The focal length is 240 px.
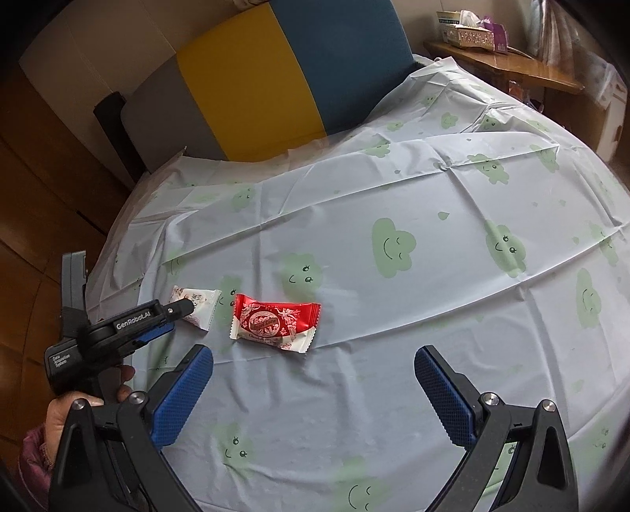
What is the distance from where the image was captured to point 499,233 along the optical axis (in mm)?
195

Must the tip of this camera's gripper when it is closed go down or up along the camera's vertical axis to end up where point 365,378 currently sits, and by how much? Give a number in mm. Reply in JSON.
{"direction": "down", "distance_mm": 48}

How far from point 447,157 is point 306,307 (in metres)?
0.267

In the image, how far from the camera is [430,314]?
0.190 m

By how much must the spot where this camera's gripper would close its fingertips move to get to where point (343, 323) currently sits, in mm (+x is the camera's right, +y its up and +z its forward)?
(26, -7, 84)

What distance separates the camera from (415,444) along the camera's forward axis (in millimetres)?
142

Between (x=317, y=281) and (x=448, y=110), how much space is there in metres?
0.524

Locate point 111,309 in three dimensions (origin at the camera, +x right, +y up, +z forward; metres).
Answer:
(-0.422, -0.072, 0.373)

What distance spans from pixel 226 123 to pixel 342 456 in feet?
3.029

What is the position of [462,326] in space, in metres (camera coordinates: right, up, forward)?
(0.126, -0.043, 0.175)

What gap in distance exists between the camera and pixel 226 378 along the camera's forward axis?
0.223 metres

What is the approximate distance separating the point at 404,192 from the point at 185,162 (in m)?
0.733

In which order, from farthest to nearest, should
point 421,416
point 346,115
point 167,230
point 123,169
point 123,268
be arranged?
point 123,169, point 346,115, point 123,268, point 167,230, point 421,416

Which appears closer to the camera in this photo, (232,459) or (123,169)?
(232,459)

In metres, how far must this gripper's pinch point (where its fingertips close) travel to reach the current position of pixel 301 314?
0.091

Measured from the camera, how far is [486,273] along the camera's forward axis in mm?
185

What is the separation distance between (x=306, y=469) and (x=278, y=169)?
0.704 metres

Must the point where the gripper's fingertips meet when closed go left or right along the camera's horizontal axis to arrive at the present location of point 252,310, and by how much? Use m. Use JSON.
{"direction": "left", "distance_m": 0.060}

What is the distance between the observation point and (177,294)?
28.5 cm

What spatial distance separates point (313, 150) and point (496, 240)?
622 millimetres

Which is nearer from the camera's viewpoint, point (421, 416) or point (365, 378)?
point (421, 416)

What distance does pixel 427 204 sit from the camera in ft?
0.790

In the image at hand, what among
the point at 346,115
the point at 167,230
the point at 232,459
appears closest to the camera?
the point at 232,459

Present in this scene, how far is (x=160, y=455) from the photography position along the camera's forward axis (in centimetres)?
4.1

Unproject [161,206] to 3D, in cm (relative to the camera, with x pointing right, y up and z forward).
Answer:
(-36.7, 16.6, 48.5)

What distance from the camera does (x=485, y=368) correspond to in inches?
5.92
